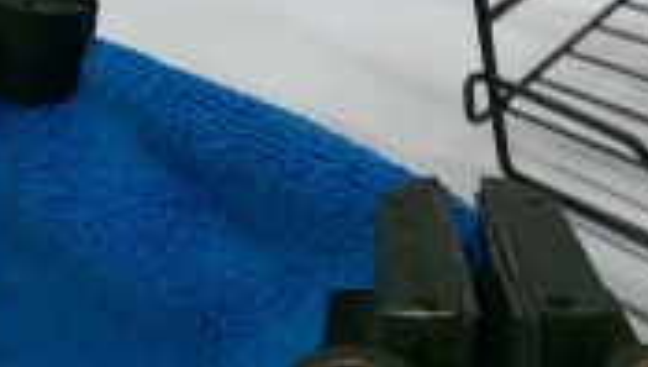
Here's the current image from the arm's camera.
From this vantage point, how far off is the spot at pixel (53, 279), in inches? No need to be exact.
Approximately 7 inches.
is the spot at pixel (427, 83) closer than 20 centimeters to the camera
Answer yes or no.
No.
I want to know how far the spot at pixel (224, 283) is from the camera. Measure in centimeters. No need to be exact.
Approximately 16 centimeters.
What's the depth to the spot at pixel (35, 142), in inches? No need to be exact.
Approximately 7 inches.
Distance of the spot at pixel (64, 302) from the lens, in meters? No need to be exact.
Approximately 0.18 meters.
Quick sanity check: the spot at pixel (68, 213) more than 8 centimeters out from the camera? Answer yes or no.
Yes.
